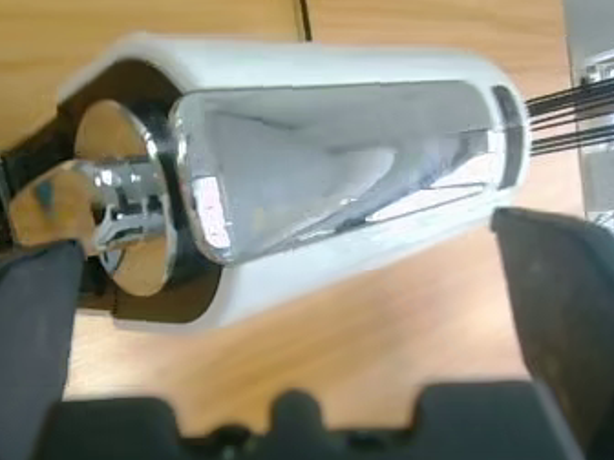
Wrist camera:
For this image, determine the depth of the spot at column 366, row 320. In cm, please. Somewhere near 52.7 cm.
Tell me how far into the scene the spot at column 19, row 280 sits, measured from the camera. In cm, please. Estimated at 9.0 cm.
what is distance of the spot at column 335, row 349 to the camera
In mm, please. Close to 493 mm.
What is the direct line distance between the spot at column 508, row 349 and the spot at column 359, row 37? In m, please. 0.451 m or so.
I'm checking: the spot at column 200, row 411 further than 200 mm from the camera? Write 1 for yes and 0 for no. 1
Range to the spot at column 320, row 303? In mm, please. About 483 mm.
